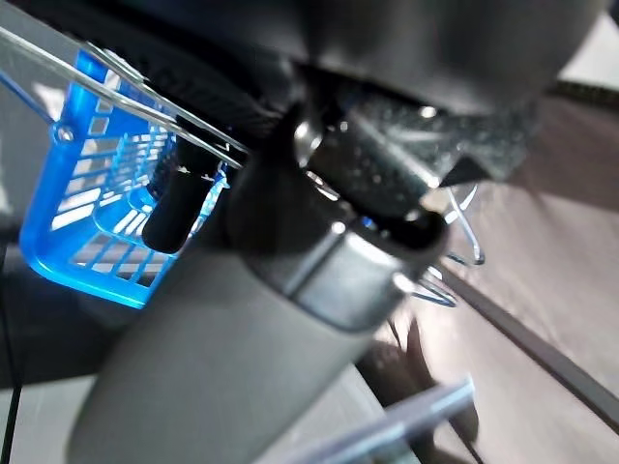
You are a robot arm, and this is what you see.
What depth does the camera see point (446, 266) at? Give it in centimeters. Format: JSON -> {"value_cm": 85.4}
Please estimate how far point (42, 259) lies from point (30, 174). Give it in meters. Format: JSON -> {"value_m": 0.367}
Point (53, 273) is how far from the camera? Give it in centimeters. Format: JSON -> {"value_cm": 22.8}
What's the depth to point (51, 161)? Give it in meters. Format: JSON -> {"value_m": 0.203}
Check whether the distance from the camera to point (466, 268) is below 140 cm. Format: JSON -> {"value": true}
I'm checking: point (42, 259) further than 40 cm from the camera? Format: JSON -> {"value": false}
